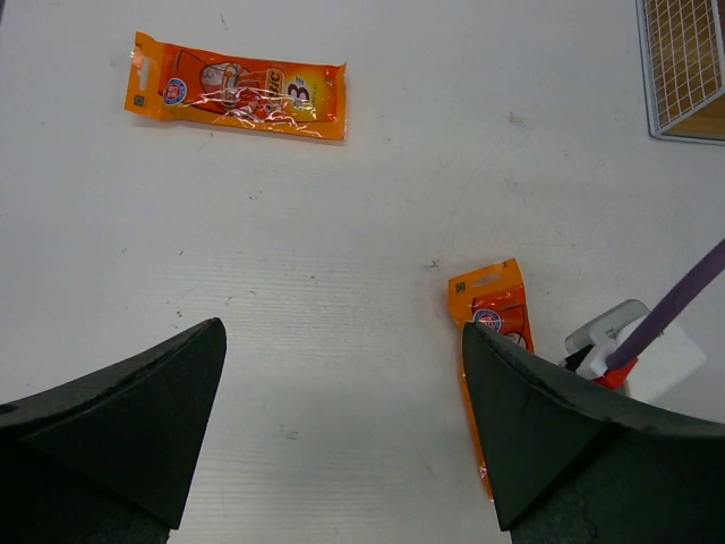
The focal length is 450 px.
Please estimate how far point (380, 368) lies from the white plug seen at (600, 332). 195 millimeters.
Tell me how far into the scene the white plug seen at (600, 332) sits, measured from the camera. 213 millimeters.
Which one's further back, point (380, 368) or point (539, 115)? Point (539, 115).
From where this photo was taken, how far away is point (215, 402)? 353 millimeters.
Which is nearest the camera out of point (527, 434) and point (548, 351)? Point (527, 434).
